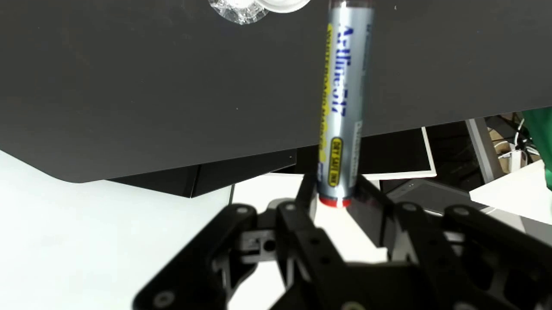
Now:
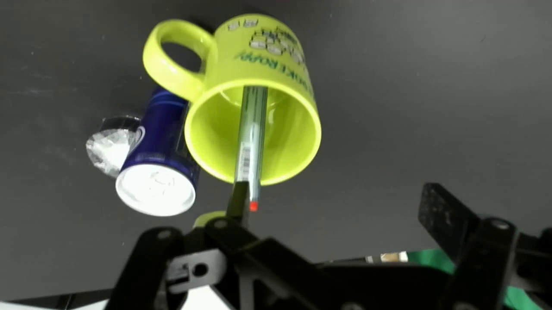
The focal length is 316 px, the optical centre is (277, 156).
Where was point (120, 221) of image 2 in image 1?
[235, 84]
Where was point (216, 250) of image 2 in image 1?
on the gripper
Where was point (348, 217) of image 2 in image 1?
[470, 64]
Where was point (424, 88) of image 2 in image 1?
out of view
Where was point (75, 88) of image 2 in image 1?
out of view
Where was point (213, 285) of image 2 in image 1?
on the gripper
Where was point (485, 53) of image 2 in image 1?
out of view
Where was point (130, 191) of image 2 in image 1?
out of view
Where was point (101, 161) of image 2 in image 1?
[220, 1]
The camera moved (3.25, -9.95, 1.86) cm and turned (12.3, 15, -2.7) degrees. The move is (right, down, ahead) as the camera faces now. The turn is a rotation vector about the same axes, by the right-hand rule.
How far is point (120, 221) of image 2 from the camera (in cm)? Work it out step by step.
Same point in image 1: (235, 84)
Lens distortion: small
With the camera's turn undone = (235, 84) rotated by (-12.3, -15, 2.7) degrees = (150, 147)
Shift in y = 147 - 221 = -74 px
Pixels from centre = 147 - 156 = -9 px
Depth = (focal length * move down - pixels from centre * move ahead) / shift = (316 * (-9.95) - (-9) * 1.86) / (-74) = (-3144.2 - (-16.74)) / (-74) = -3127.46 / (-74) = 42.3 cm
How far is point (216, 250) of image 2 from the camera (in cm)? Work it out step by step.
Same point in image 1: it moves with the camera, so can't triangulate
Depth by eye: about 10.7 cm
